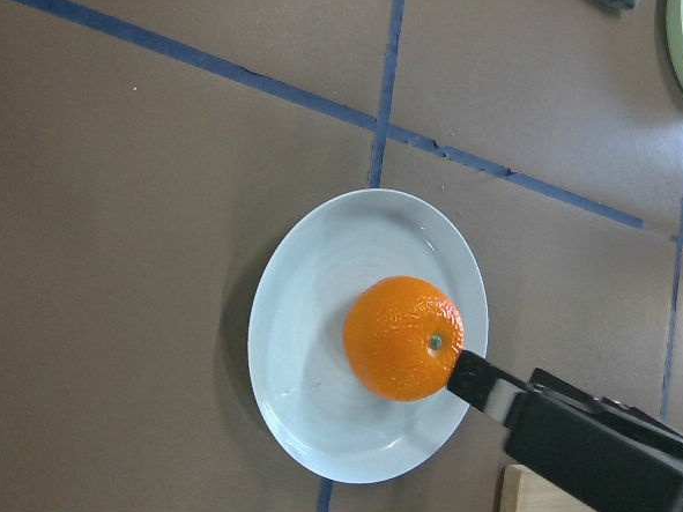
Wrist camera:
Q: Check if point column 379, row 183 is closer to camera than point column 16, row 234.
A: No
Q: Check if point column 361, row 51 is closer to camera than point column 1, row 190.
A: No
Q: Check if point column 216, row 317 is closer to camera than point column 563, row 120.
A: Yes
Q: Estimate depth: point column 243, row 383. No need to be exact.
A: Depth: 32 cm.
